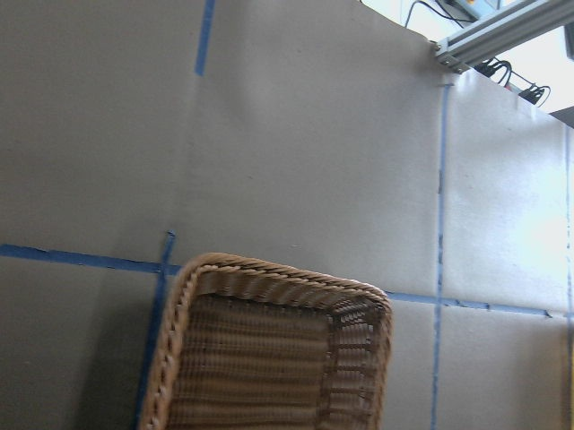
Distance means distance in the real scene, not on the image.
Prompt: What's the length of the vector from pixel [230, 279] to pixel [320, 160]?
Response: It comes to 20.8 cm.

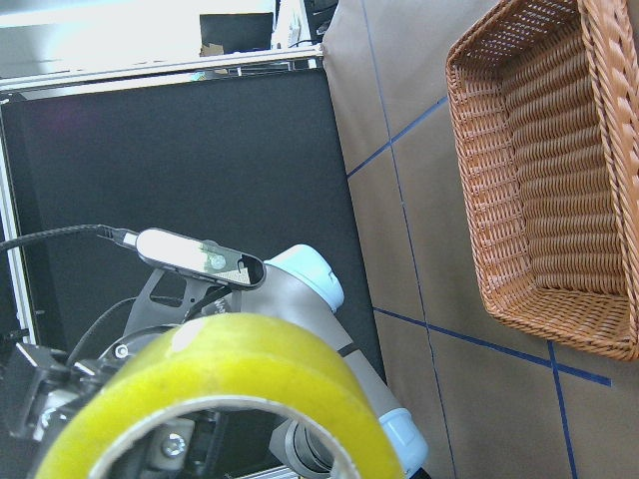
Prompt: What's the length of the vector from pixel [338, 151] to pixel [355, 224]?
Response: It comes to 22.7 cm.

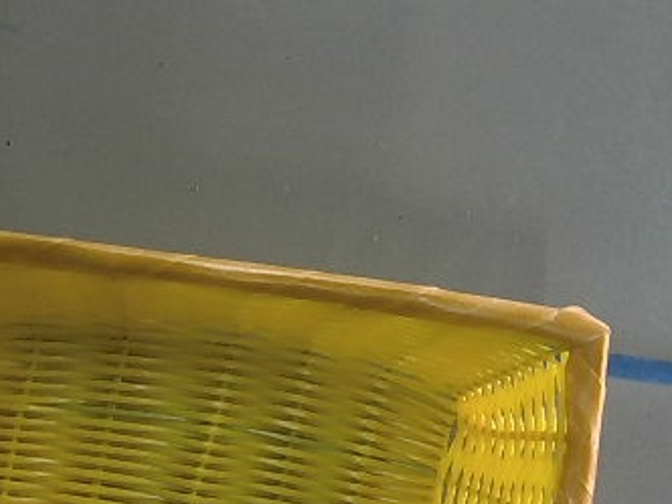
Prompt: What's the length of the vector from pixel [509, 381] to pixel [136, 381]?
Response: It comes to 14.8 cm.

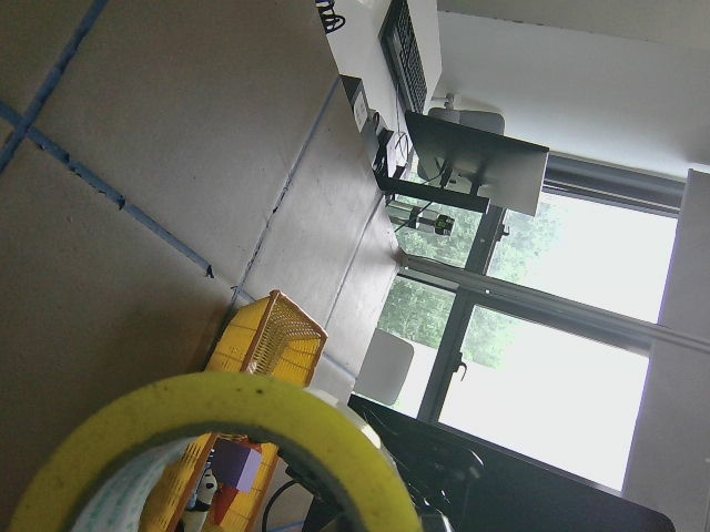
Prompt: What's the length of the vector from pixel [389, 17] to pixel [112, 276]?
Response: It comes to 87.5 cm.

